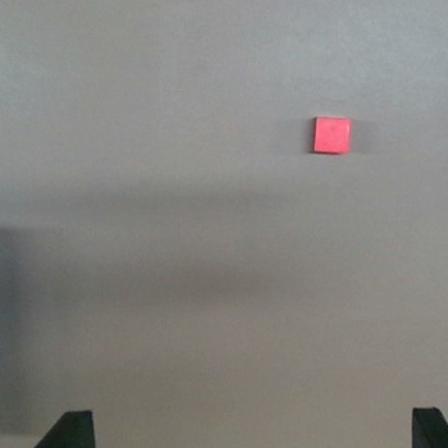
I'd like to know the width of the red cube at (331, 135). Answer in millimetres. About 37 mm, judging by the image.
